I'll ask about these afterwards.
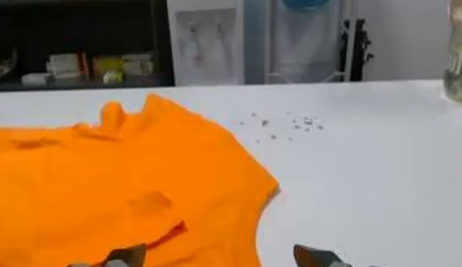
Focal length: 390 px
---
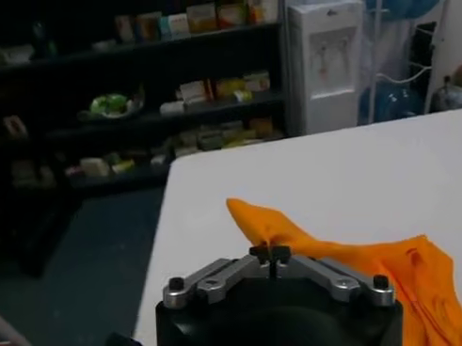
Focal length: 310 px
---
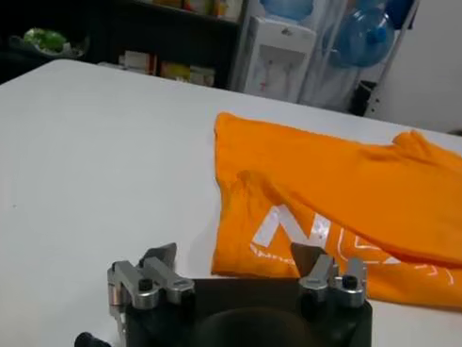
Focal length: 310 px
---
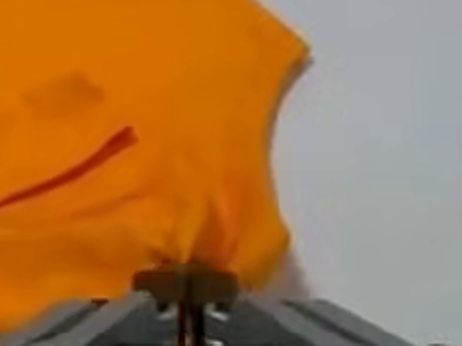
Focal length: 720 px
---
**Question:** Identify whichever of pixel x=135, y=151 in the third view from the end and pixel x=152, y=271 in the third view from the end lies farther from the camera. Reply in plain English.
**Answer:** Pixel x=135, y=151 in the third view from the end is further.

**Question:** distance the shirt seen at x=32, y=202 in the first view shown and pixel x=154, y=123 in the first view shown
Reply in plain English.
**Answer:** 0.194 meters or so.

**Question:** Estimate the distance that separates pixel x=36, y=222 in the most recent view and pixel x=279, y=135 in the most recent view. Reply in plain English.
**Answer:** Approximately 0.109 meters.

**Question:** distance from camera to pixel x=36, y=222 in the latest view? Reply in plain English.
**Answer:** Approximately 0.269 meters.

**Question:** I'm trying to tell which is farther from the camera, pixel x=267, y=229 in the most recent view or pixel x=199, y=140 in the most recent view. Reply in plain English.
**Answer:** Looks like pixel x=199, y=140 in the most recent view.

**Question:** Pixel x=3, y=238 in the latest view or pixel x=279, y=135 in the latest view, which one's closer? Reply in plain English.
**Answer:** Pixel x=3, y=238 in the latest view, I think.

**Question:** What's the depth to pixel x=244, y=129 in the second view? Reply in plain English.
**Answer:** Its depth is about 1.992 meters.

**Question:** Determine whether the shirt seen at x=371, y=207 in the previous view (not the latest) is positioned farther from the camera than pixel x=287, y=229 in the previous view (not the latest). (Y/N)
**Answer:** Y

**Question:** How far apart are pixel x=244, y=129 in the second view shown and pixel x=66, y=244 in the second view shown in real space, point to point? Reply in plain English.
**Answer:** Roughly 1.205 meters.

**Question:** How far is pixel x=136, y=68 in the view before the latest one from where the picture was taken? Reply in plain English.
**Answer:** 1.753 meters, roughly.

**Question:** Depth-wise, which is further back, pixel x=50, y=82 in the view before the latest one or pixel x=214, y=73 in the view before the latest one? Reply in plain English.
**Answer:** Pixel x=214, y=73 in the view before the latest one sits farther back.

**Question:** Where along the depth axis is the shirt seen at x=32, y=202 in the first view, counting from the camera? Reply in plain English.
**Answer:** Depth: 0.356 meters.

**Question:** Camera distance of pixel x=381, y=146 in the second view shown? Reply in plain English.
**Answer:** It's 0.556 meters away.

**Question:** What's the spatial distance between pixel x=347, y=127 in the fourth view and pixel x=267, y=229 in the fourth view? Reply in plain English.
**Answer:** Roughly 0.076 meters.

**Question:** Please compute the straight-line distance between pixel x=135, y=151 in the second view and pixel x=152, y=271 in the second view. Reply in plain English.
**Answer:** Just about 1.704 meters.

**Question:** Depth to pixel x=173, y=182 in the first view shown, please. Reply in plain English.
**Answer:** The depth is 0.380 meters.

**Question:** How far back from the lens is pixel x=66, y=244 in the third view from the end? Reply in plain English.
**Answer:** Maybe 1.707 meters.

